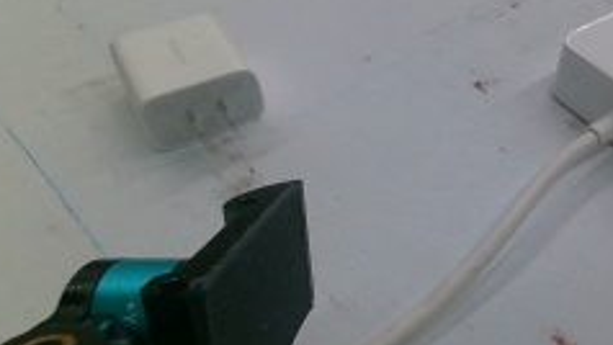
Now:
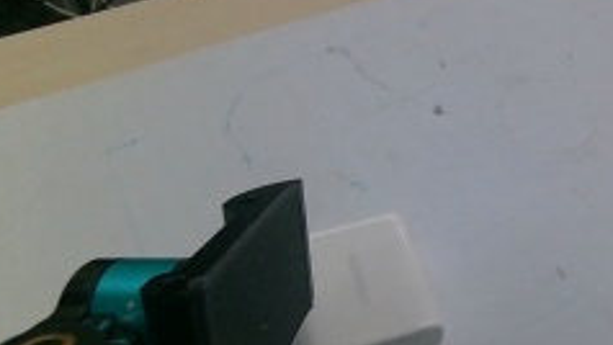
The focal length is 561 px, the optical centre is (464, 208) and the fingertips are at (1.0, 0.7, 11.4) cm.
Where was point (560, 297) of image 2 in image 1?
[367, 72]
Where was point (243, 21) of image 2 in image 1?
out of view
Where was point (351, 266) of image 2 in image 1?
[170, 46]
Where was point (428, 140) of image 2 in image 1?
out of view
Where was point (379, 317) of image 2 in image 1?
[199, 71]
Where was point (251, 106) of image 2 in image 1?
out of view
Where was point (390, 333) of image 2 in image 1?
[208, 77]
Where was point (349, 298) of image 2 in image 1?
[171, 63]
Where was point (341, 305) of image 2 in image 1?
[164, 68]
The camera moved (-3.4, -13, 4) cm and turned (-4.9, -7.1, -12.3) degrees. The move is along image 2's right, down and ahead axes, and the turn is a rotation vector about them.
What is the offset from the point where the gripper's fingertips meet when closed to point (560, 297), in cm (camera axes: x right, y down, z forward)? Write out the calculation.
Match in image 1: (367, 72)
Lens distortion: small
Without the rotation = (367, 72) rotated by (4.9, 7.1, 12.3) degrees = (472, 11)
Shift in y = 11 - 297 = -286 px
Pixels from centre = 11 - 208 = -197 px
Depth = (focal length × move down - pixels from centre × move ahead) / shift = (561 × (-13) - (-197) × 4) / (-286) = (-7293 - (-788)) / (-286) = -6505 / (-286) = 22.7 cm
Right of the camera = (x - centre x) × depth / focal length = (560 - 464) × 22.7 / 561 = 3.9 cm
Down from the camera = (y - centre y) × depth / focal length = (297 - 208) × 22.7 / 561 = 3.6 cm
From the fingertips = (right, down, depth) - fingertips = (3.9, 3.6, 22.7) - (1.0, 0.7, 11.4) = (2.9, 2.9, 11.3) cm
Would closing now pinch that exact spot? no
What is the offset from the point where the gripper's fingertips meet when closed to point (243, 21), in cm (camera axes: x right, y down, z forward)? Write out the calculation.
Match in image 1: out of view, so can't triangulate
Estimated depth ≈ 30.4 cm
Right of the camera = (x - centre x) × depth / focal length = (243 - 464) × 30.4 / 561 = -12.0 cm
Down from the camera = (y - centre y) × depth / focal length = (21 - 208) × 30.4 / 561 = -10.1 cm
From the fingertips = (right, down, depth) - fingertips = (-12.0, -10.1, 30.4) - (1.0, 0.7, 11.4) = (-13.0, -10.8, 19.0) cm
Would closing now pinch that exact spot? no
